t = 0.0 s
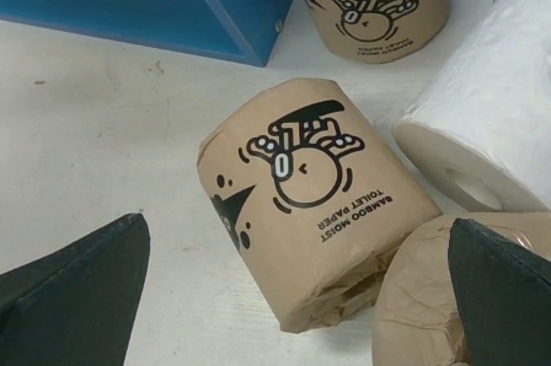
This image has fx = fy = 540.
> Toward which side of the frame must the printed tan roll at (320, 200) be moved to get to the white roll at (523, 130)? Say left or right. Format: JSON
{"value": "right"}
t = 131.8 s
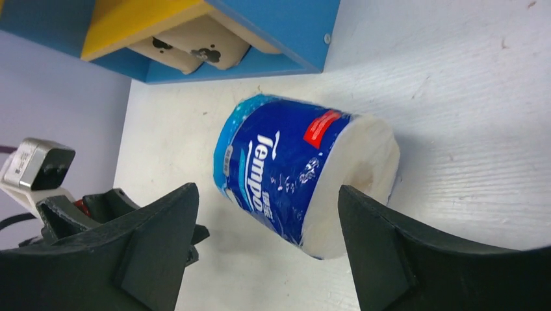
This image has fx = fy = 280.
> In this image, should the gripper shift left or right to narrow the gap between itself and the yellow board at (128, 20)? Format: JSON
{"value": "left"}
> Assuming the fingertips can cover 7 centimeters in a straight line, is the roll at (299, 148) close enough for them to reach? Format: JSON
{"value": true}
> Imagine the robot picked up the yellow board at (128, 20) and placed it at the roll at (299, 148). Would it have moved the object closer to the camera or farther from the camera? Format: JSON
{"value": "closer"}
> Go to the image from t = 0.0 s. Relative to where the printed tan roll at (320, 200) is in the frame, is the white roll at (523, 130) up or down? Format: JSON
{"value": "up"}
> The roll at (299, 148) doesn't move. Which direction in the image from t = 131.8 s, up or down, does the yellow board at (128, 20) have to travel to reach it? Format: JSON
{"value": "down"}
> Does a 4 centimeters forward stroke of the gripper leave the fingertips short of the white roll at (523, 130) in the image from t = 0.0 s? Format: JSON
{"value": true}
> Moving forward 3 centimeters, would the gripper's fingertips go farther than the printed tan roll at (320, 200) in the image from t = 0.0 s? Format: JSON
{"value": false}
